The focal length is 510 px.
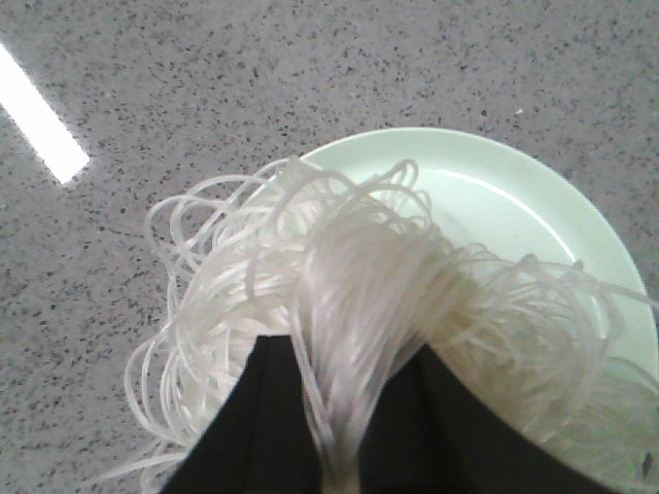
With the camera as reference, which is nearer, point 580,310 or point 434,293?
point 434,293

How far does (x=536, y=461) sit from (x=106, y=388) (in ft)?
0.679

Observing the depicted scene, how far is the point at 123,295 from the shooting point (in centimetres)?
24.2

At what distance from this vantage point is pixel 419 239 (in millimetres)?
130

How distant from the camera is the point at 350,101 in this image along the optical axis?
0.259 m

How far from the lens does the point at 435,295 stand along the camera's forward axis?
0.119m

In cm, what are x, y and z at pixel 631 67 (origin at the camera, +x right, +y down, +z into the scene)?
(14.7, -8.1, 24.7)

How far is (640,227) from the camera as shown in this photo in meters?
0.222

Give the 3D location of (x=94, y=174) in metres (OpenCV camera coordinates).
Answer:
(-0.119, -0.031, 0.263)

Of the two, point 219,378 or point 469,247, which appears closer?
point 219,378

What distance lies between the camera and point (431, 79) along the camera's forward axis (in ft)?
0.843

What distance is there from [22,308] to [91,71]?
13.2 centimetres

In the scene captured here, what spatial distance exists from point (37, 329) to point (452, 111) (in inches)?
8.85

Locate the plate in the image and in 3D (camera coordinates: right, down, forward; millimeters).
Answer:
(494, 197), at (76, -17, 228)

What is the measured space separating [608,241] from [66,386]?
241mm

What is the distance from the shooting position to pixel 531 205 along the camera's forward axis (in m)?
0.222

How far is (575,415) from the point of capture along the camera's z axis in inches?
6.60

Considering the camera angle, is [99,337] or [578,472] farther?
[99,337]
